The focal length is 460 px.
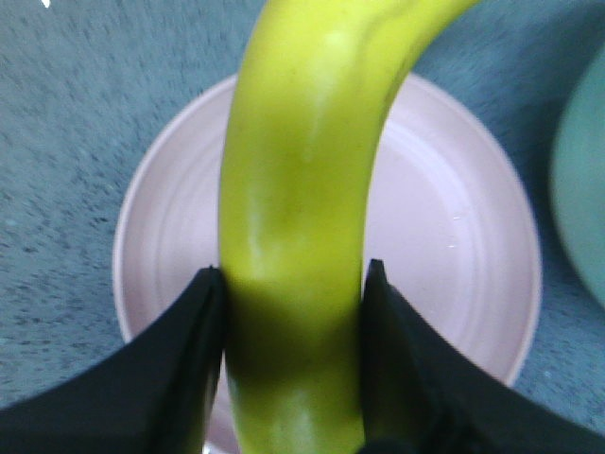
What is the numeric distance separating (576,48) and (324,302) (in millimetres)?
260

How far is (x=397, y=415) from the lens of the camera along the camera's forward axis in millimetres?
89

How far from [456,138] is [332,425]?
16.9 centimetres

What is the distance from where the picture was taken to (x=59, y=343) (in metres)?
0.220

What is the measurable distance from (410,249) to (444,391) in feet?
0.559

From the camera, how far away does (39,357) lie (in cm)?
21.8

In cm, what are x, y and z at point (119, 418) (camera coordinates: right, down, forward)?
(-2.4, 2.8, 6.2)

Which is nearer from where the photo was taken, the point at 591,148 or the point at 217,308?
the point at 217,308

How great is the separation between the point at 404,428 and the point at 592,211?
5.47 inches

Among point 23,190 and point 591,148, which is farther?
point 23,190

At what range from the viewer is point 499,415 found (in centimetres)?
6.8

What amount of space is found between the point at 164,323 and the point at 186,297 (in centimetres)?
1.2

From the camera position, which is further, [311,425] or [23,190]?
[23,190]

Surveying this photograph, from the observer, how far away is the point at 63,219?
0.758 feet

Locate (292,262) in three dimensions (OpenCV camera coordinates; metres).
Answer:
(-0.002, 0.013, 0.105)

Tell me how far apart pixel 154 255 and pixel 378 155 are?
12.4 cm

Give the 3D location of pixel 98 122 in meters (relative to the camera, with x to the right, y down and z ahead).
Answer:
(-0.106, -0.043, 0.242)

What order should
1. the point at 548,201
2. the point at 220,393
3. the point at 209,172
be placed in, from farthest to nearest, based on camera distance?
the point at 548,201, the point at 209,172, the point at 220,393

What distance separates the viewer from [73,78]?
245 millimetres

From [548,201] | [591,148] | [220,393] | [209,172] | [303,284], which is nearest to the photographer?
[303,284]

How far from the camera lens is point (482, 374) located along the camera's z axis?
0.262 feet

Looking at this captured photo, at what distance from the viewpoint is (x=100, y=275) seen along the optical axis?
228 mm

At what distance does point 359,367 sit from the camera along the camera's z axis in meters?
0.118
